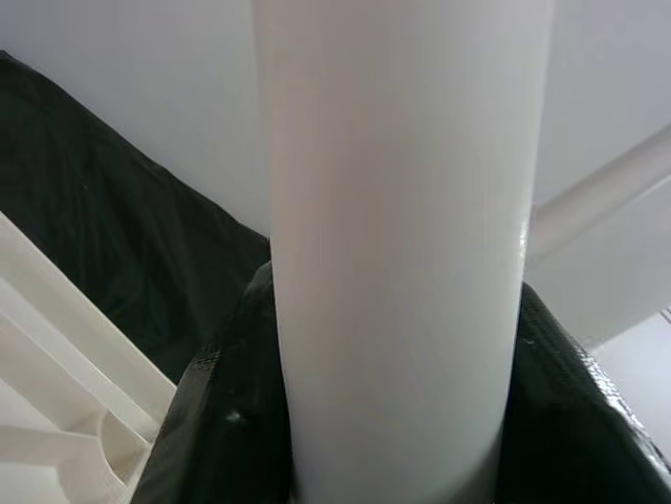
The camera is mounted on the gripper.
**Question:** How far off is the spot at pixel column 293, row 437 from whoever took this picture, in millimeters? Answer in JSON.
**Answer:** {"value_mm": 61}

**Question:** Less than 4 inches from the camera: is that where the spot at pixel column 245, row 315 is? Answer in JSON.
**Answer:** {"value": true}

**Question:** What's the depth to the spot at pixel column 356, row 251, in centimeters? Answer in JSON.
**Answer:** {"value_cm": 5.3}

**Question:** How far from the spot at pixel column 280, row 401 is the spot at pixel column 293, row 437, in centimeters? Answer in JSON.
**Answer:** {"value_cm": 0.7}

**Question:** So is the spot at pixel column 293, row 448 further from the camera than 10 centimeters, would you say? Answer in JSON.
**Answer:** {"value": false}

